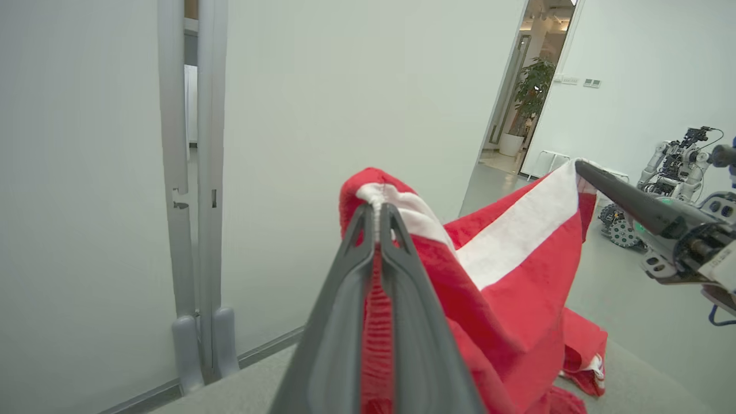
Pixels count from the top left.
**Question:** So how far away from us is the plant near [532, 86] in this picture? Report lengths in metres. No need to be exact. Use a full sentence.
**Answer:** From where the picture was taken, the plant near [532, 86] is about 4.0 metres away.

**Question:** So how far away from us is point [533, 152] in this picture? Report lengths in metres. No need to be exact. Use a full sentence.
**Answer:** From where the picture was taken, point [533, 152] is about 3.7 metres away.

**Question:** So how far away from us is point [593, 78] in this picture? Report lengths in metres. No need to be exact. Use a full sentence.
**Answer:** From where the picture was taken, point [593, 78] is about 3.1 metres away.

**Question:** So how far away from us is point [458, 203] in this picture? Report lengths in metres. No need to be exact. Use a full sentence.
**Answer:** From where the picture was taken, point [458, 203] is about 1.1 metres away.

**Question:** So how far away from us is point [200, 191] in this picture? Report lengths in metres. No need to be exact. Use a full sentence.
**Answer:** From where the picture was taken, point [200, 191] is about 0.5 metres away.

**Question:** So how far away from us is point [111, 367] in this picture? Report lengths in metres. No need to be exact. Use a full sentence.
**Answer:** From where the picture was taken, point [111, 367] is about 0.5 metres away.

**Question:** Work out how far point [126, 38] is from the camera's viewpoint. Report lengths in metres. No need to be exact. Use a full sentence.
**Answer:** Along the camera's viewing axis, point [126, 38] is 0.3 metres out.

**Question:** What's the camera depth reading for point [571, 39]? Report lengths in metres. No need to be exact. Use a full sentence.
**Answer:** Relative to the camera, point [571, 39] sits at a depth of 3.3 metres.

